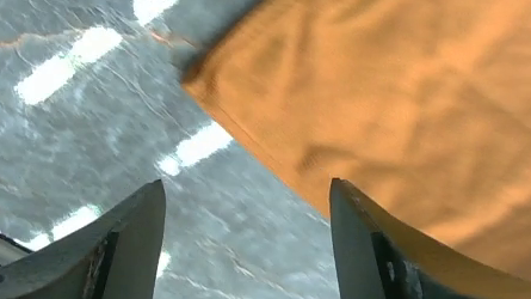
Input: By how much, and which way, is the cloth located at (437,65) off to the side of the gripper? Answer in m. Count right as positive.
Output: 0.089
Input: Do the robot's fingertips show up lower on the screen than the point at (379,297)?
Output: no
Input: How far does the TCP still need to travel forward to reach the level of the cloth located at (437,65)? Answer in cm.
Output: 8.3
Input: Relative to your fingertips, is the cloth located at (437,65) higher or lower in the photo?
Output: higher
